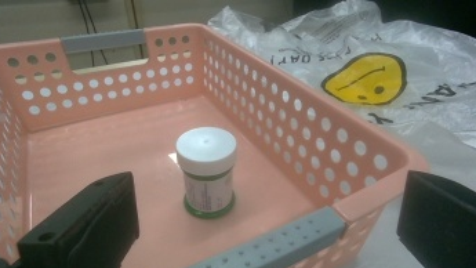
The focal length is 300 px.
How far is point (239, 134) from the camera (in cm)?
30.4
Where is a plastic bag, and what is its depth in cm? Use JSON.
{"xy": [407, 72], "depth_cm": 39.0}
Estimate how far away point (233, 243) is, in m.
0.206
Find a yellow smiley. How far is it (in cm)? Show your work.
Location: (369, 82)
Edges: (326, 78), (404, 78)
Span in pixels = 404 - 326 = 78 px
True span ≈ 9.9 cm
Depth = focal length × true span / span in pixels = 300 × 9.9 / 78 = 38.1 cm
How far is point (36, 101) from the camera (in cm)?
29.5
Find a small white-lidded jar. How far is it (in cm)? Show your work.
Location: (204, 144)
Edges: (206, 127), (206, 217)
Span in pixels = 217 - 127 = 90 px
True span ≈ 6.5 cm
Depth = focal length × true span / span in pixels = 300 × 6.5 / 90 = 21.7 cm
